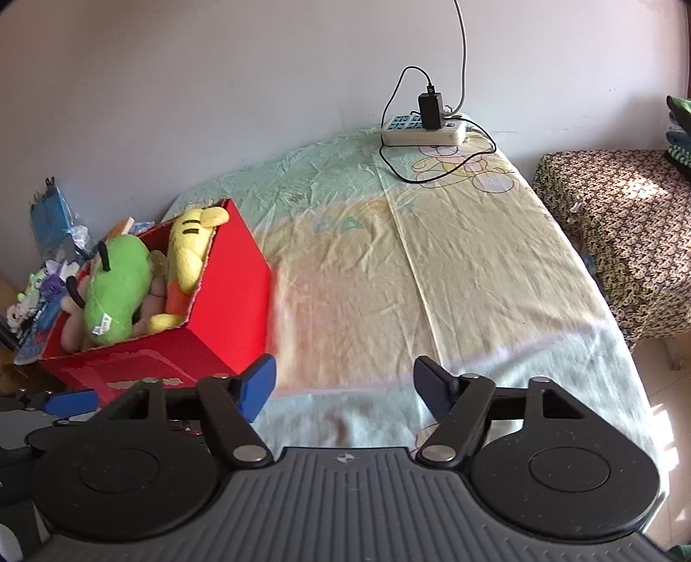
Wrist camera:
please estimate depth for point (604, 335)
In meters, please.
0.241m.
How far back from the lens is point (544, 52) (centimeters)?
52.1cm.
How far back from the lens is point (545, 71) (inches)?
21.9in.
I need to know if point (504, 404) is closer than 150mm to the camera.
Yes.
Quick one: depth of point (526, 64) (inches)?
21.8in.
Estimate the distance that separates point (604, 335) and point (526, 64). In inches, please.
26.6in.
